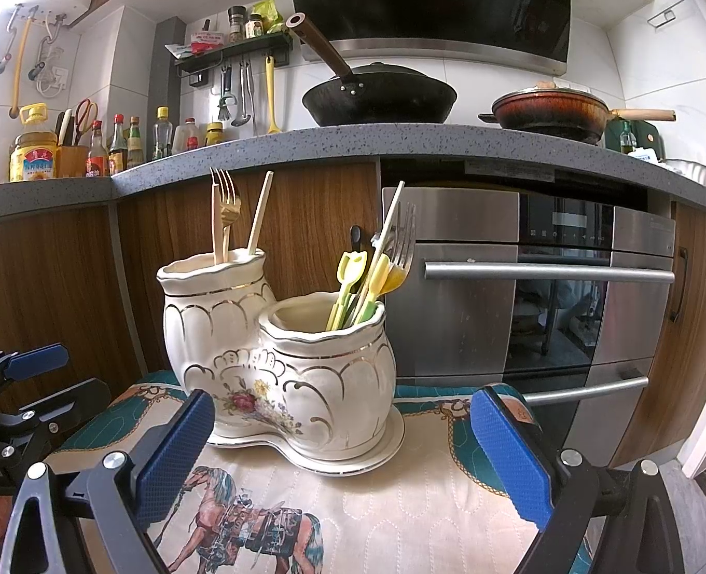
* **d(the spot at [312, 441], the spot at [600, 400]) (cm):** 60.3
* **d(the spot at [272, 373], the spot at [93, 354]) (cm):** 45.2
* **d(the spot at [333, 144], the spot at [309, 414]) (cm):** 33.1
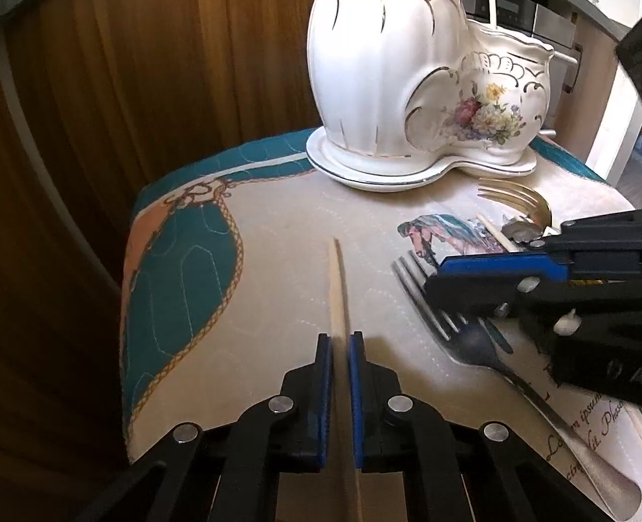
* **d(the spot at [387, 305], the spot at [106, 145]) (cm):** 38.6
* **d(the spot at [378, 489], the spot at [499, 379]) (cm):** 7.0
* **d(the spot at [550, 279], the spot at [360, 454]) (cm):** 8.2
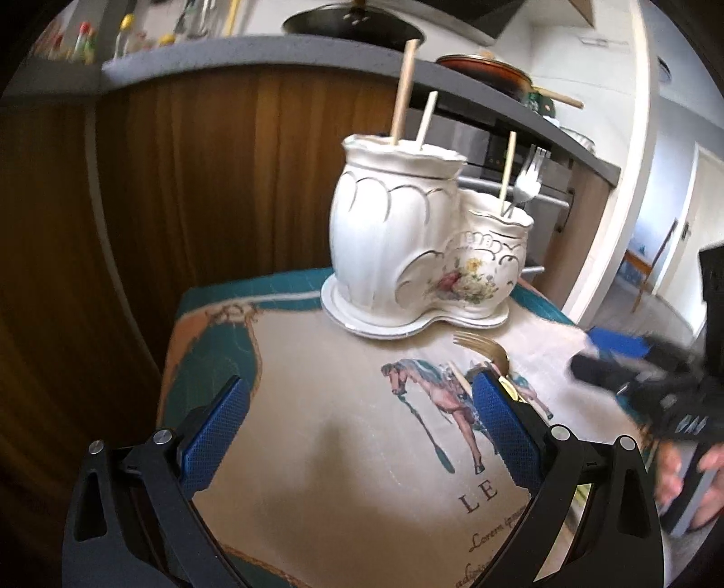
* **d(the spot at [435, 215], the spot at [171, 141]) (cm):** 35.4
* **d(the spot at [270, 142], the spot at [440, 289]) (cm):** 30.3
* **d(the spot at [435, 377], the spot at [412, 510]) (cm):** 10.5
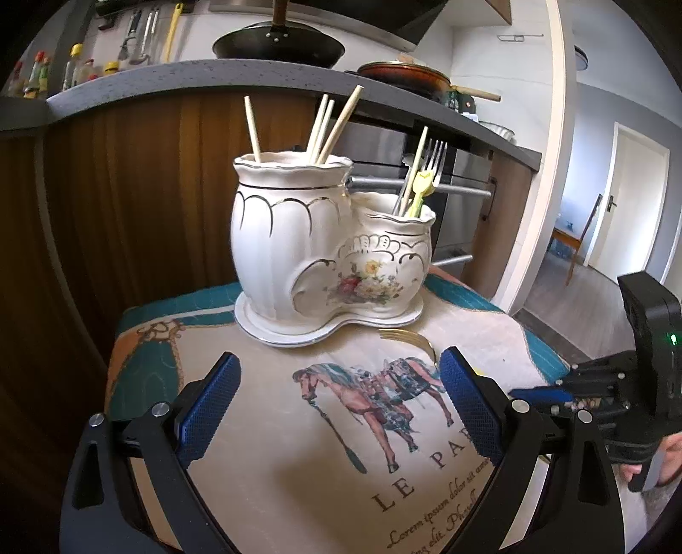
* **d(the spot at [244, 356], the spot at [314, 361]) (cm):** 5.9
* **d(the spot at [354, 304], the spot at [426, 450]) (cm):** 13.3
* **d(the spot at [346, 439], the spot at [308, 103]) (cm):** 44.3
